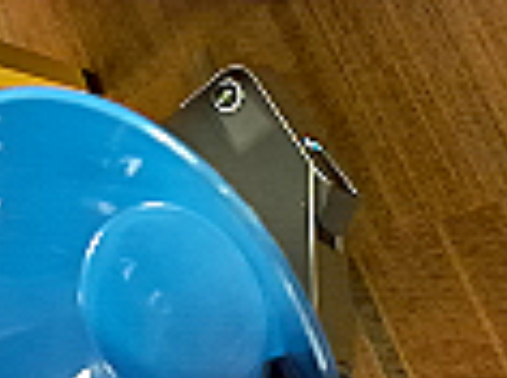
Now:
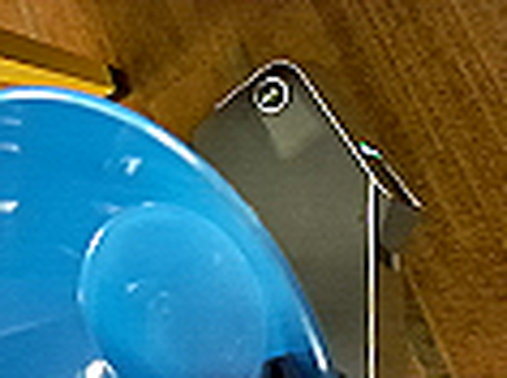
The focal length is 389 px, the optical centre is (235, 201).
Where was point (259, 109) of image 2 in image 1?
[217, 109]
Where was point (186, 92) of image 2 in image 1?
[156, 94]
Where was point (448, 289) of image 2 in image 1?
[392, 272]
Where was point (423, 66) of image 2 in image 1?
[366, 71]
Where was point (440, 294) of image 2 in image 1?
[385, 276]
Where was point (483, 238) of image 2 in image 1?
[420, 225]
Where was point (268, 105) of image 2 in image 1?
[224, 106]
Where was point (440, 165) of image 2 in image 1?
[382, 160]
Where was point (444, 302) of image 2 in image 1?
[389, 285]
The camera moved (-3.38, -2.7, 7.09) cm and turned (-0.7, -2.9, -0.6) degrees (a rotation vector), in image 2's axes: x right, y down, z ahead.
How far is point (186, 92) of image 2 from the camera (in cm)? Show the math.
In image 1: (156, 94)
Lens distortion: small
With the camera's turn undone = (156, 94) rotated by (0.7, 2.9, 0.6) degrees = (177, 89)
Shift in x = 177 − 186 = -9 px, too small to triangulate
Depth ≈ 100.1 cm
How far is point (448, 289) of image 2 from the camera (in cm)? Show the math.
In image 1: (392, 272)
Lens distortion: small
With the camera's turn undone = (392, 272) rotated by (0.7, 2.9, 0.6) degrees = (414, 270)
Shift in x = 414 − 448 = -34 px
Pixels from centre = 414 − 235 = 179 px
Depth = (focal length × move right − pixels from centre × move ahead) / shift = (389 × (-3.38) − 179 × 7.09) / (-34) = (-1314.82 − 1269.11) / (-34) = -2583.93 / (-34) = 76.0 cm
